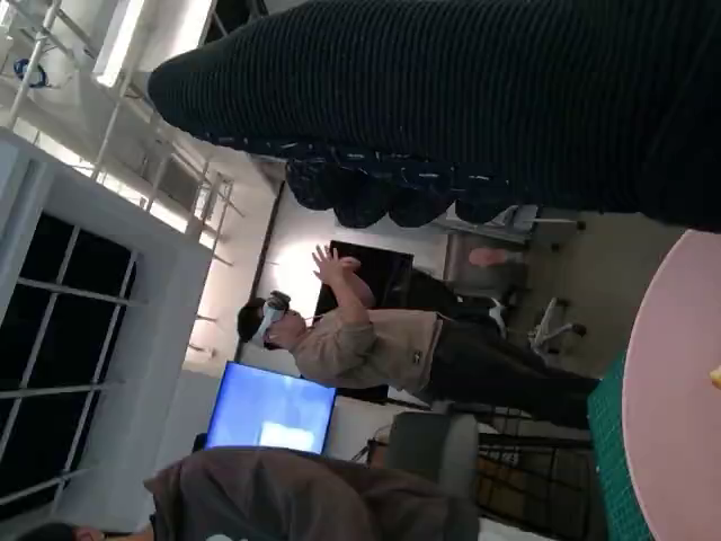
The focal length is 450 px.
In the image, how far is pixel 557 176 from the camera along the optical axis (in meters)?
0.068

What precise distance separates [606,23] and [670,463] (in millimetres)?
271

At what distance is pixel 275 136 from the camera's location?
0.088m

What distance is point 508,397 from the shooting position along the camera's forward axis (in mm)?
1396

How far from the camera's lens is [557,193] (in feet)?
0.229

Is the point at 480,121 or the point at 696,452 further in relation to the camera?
the point at 696,452

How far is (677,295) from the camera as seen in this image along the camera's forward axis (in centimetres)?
26.6

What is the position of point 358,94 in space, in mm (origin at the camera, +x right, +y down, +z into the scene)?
(0, -30, 77)

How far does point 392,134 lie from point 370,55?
0.013 metres

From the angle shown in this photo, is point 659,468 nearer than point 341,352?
Yes

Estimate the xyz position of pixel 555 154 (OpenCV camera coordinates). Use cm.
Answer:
(2.9, -1.7, 6.7)

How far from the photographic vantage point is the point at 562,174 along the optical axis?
0.222 ft

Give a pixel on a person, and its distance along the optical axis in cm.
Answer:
(371, 339), 143.1 cm

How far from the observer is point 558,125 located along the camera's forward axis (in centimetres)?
6.5

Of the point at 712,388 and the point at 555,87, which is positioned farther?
the point at 712,388

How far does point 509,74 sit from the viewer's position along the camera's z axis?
6.7 cm
